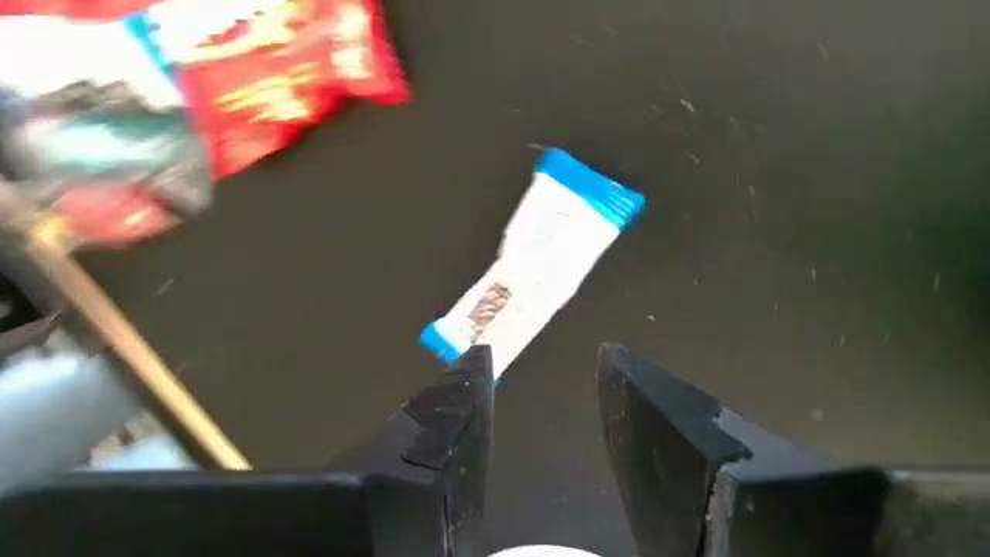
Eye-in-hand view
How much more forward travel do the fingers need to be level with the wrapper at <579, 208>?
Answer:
6.7 centimeters
